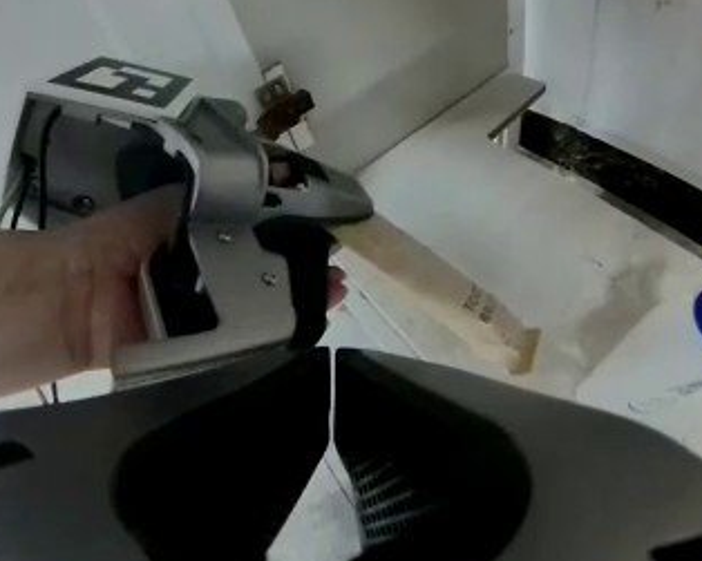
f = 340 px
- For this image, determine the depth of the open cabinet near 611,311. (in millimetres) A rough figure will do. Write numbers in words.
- two hundred thirty-two millimetres
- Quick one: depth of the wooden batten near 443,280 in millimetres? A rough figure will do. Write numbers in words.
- two hundred eight millimetres
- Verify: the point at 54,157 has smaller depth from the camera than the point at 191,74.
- yes
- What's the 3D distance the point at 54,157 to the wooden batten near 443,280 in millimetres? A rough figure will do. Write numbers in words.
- two hundred thirteen millimetres
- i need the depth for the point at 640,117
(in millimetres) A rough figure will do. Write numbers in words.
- three hundred sixty-four millimetres
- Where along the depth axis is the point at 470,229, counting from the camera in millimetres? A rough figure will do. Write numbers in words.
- three hundred millimetres
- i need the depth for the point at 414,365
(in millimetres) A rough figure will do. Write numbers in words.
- one hundred two millimetres
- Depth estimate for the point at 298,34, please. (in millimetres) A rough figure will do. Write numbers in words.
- two hundred twenty-four millimetres
